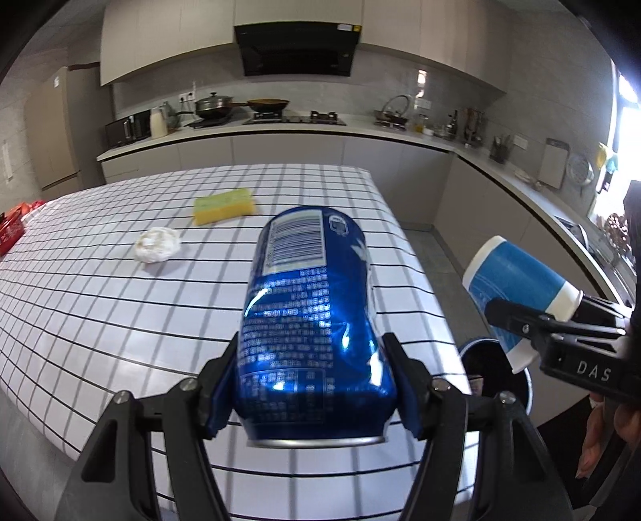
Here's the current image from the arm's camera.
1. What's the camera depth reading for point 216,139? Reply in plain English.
55.1 in, roughly.
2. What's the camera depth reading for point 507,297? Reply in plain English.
4.8 in, roughly.
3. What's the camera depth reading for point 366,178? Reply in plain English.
21.2 in, roughly.
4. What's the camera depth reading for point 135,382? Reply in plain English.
6.4 in, roughly.
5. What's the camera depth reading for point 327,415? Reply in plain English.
2.4 in, roughly.
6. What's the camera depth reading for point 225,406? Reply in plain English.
2.9 in, roughly.
